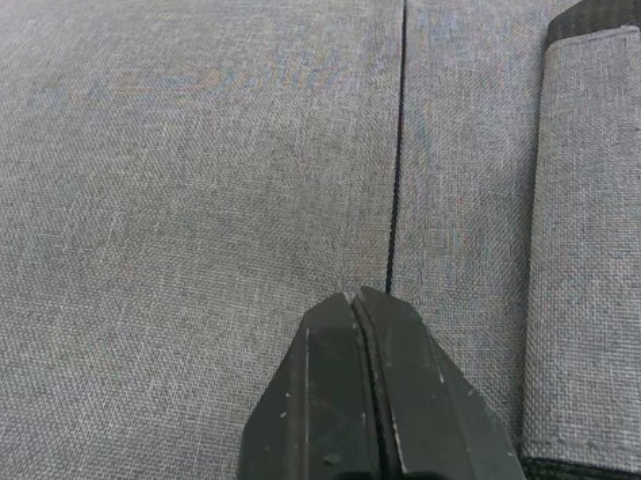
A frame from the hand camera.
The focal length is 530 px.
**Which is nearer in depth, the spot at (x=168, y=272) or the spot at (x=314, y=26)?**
spot at (x=168, y=272)

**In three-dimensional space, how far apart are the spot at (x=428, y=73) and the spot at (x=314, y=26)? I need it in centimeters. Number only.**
3.7

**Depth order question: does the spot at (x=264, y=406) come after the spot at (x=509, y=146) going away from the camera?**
no

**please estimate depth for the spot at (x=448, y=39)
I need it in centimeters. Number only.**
13.9

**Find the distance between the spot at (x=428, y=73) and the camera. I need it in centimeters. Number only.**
13.0

